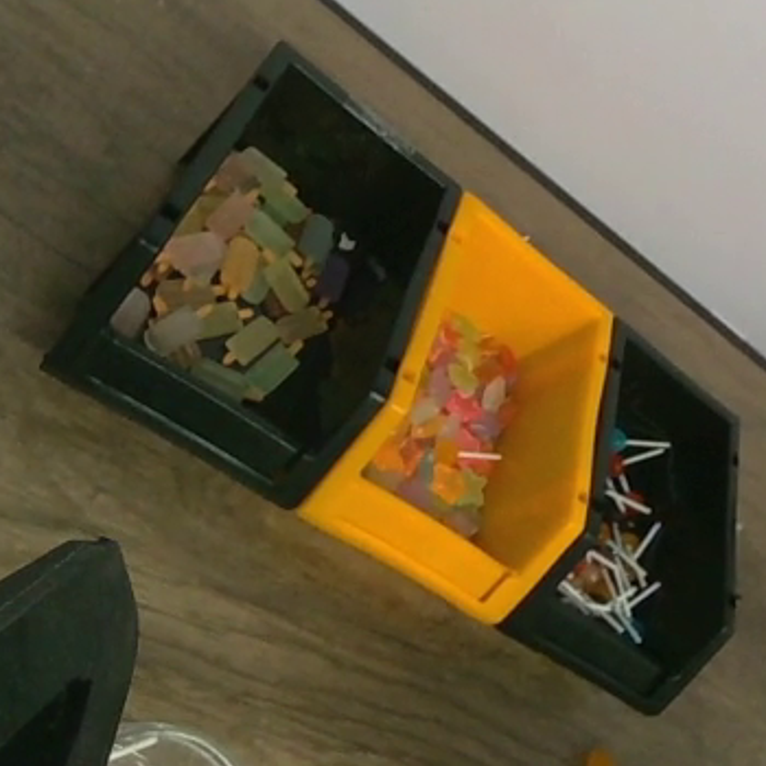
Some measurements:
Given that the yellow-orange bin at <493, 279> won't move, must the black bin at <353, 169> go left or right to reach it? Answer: right
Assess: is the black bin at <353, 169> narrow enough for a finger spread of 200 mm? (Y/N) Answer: Y
